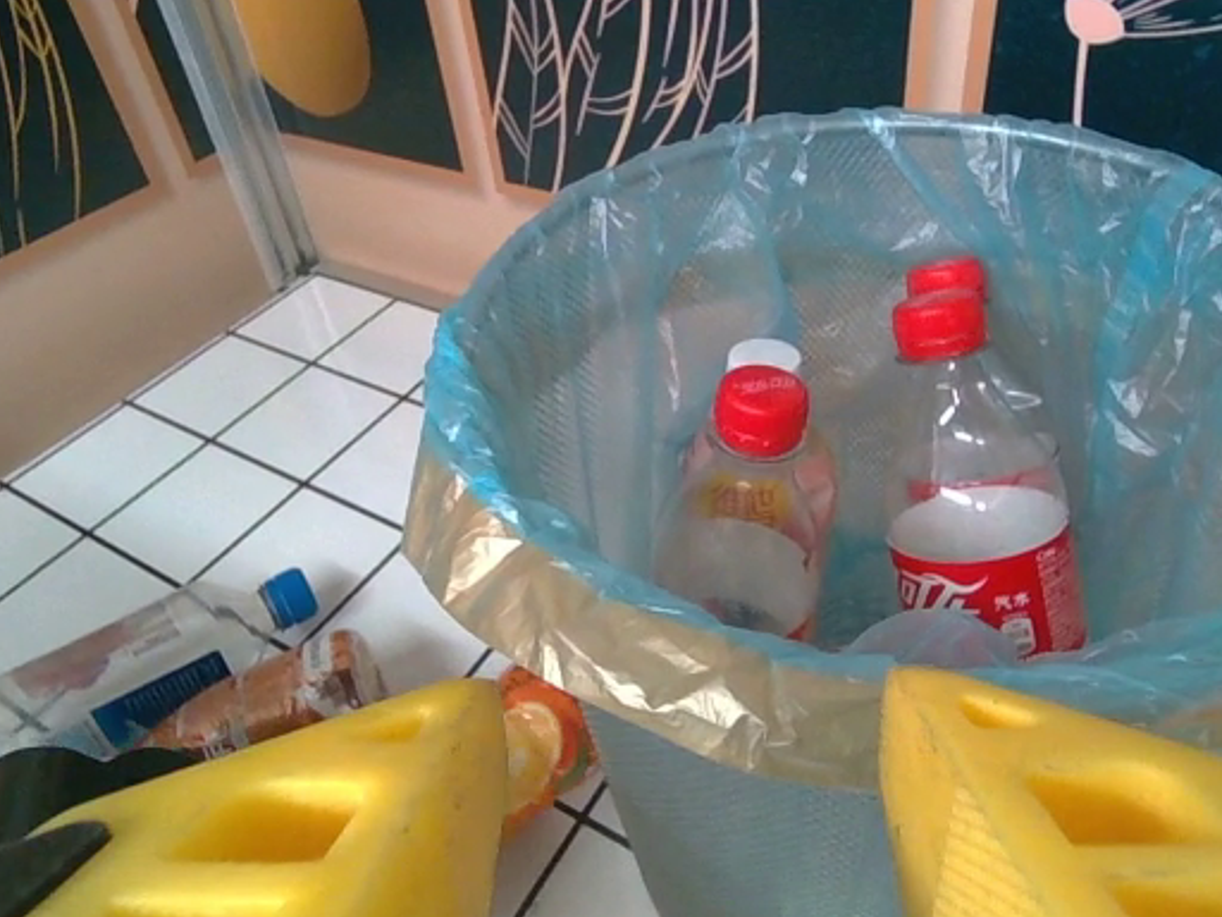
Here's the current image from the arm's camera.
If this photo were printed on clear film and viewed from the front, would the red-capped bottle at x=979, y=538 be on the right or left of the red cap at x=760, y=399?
Right.
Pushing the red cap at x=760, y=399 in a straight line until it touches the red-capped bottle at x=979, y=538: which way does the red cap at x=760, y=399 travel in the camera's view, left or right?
Right.
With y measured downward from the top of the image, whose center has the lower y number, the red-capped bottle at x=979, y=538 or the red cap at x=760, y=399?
The red cap.
